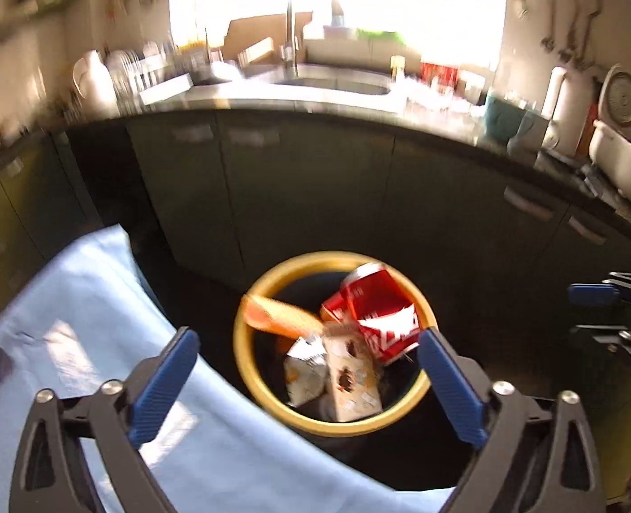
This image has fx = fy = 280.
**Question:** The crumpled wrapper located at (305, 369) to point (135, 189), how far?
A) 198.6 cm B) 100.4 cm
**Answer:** B

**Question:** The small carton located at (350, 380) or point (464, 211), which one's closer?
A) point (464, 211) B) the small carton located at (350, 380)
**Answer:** B

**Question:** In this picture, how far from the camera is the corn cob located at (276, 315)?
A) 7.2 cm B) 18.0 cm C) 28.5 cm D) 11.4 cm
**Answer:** C

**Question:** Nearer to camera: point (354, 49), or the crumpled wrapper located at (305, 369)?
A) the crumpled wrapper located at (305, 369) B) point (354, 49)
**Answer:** A

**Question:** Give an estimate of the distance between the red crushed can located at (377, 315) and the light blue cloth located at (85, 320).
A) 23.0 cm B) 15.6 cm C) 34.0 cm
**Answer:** C

